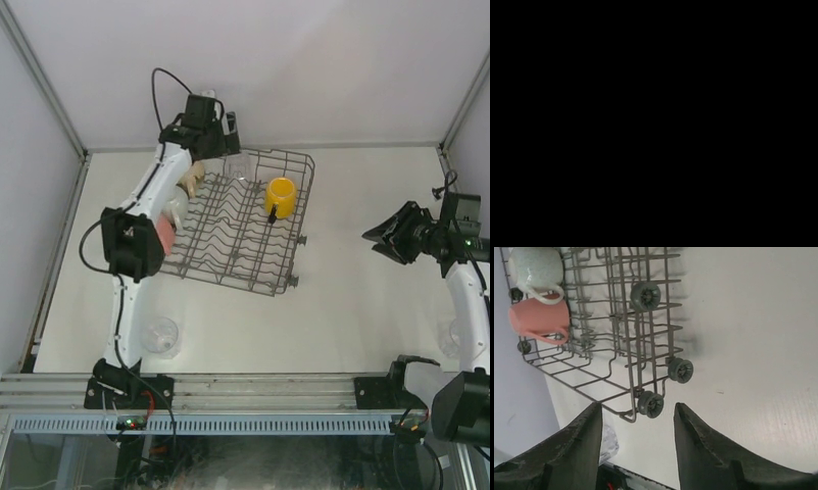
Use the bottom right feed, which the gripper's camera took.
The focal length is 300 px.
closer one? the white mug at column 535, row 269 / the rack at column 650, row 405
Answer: The rack
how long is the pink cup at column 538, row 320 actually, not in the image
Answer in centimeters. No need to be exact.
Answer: 12 cm
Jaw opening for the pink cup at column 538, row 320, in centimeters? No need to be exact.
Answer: 8 cm
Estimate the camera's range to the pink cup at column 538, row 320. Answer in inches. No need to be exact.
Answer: 23 in
